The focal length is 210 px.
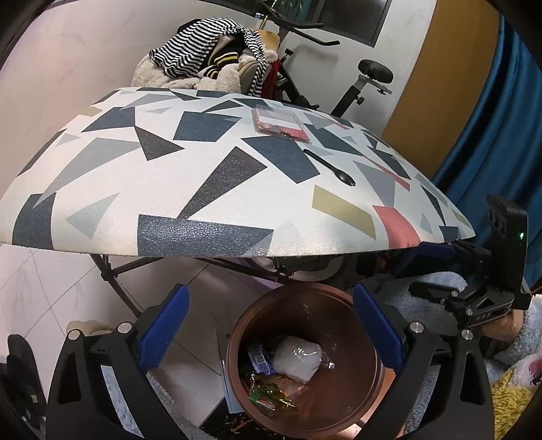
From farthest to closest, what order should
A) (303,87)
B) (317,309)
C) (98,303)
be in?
(303,87)
(98,303)
(317,309)

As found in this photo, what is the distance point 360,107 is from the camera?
3.731 ft

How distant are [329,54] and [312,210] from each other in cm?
144.5

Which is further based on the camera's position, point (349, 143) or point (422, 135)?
point (422, 135)

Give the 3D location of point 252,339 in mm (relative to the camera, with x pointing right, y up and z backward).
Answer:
(-39, -259, -419)

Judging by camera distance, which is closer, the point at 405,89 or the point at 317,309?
the point at 317,309

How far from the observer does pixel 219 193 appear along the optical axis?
20.1 centimetres

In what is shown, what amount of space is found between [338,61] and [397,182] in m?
1.22

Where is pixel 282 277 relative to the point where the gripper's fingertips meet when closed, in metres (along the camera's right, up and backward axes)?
(0.028, -0.079, -0.311)

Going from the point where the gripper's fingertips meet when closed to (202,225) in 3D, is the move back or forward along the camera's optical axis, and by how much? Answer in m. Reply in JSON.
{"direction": "forward", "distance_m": 0.038}

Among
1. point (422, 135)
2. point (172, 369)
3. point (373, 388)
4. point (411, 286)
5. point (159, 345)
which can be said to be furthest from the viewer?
point (422, 135)

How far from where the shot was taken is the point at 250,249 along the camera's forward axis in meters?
0.17

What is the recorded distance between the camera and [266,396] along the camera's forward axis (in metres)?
0.34

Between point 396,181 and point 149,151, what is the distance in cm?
44.0

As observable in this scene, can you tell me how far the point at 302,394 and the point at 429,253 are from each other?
415mm

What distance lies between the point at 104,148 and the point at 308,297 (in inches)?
15.86

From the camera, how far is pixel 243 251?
0.17m

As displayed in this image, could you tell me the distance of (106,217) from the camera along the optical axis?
0.470ft

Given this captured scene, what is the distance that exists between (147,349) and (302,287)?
29.6cm

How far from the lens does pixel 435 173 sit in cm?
66.0

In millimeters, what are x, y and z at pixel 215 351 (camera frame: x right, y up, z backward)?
(-150, -356, -494)

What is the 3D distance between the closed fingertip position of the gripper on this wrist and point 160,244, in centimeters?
9.1

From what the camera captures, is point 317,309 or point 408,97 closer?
point 317,309

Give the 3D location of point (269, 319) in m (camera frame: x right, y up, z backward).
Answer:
(0.000, -0.191, -0.391)

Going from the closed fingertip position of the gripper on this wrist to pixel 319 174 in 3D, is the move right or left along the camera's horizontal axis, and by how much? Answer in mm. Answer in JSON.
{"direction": "right", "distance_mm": 70}

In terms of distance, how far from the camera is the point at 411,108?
0.59 meters

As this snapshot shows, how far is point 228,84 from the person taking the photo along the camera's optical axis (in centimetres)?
62.1
